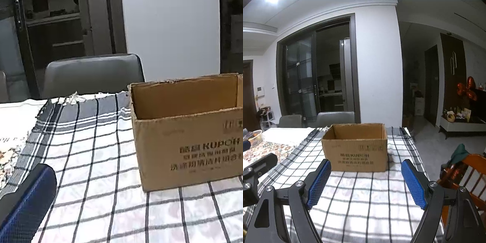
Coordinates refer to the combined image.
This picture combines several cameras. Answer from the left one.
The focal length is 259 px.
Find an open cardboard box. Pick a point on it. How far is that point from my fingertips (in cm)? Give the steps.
Where the fingertips would meet: at (159, 160), depth: about 13.1 cm
Open cardboard box: at (201, 131), depth: about 39.1 cm
Ahead = object depth - fingertip depth = 39.1 - 13.1 = 26.0 cm
Right of the fingertips: about 6.4 cm
Down from the fingertips: about 2.4 cm
Distance = sqrt(ahead^2 + right^2 + down^2) = sqrt(26.0^2 + 6.4^2 + 2.4^2) = 26.9 cm
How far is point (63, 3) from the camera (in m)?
3.503
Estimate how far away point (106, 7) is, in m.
1.528
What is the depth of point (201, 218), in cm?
37.1
